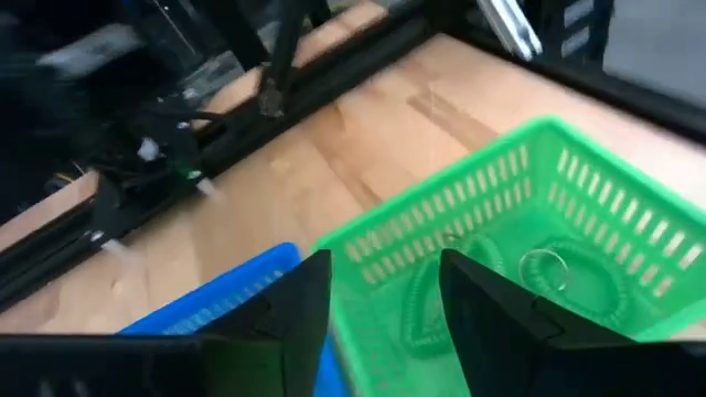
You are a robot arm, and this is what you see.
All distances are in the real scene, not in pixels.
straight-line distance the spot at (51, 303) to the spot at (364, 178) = 318 millimeters.
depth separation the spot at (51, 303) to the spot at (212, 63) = 2192 millimeters.
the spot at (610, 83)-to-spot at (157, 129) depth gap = 97 millimeters.
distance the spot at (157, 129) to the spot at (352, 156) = 205 millimeters.
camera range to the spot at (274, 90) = 339 millimeters.
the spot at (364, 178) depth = 294 millimeters.
